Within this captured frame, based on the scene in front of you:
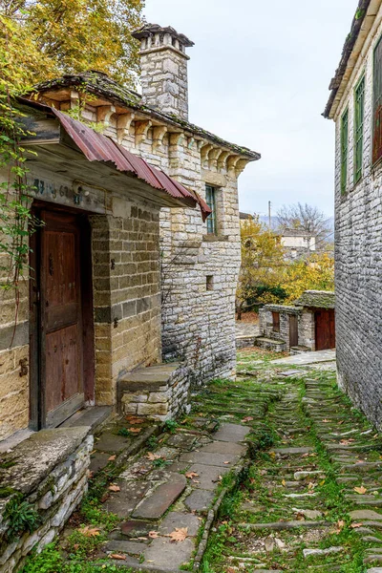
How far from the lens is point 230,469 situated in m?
4.82

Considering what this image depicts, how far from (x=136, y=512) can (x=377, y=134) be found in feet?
17.4

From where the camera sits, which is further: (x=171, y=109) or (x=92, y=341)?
(x=171, y=109)

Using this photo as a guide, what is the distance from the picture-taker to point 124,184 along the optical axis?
528cm

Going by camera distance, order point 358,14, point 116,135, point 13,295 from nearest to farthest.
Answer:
1. point 13,295
2. point 358,14
3. point 116,135

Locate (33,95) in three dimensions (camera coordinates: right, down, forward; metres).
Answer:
(-2.18, -2.64, 6.58)

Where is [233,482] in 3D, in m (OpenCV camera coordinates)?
(0.41, 1.90, 4.60)

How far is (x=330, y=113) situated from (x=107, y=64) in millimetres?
6350

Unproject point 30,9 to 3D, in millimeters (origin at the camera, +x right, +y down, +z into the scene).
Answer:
(-3583, -6178, 10578)

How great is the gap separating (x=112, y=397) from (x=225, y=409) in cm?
240

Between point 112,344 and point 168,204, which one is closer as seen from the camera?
point 112,344

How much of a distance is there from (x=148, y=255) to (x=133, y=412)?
2.36 metres

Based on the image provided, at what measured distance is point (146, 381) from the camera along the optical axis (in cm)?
588

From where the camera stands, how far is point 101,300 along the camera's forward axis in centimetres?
575

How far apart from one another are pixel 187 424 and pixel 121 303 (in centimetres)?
180

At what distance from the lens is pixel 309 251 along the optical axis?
3656 centimetres

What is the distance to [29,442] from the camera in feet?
12.2

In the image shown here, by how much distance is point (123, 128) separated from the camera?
7.55 meters

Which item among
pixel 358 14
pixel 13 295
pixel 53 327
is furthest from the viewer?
pixel 358 14

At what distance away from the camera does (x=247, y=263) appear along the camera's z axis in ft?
94.8

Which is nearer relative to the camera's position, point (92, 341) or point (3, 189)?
point (3, 189)

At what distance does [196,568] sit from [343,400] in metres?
6.83

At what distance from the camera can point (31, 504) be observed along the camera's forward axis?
9.80ft
